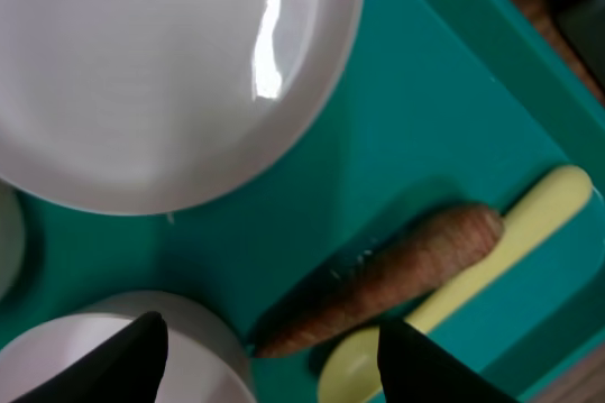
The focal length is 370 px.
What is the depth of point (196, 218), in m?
0.171
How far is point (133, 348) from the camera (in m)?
0.074
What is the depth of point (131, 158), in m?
0.162
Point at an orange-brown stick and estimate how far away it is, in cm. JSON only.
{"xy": [456, 238], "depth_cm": 14.6}
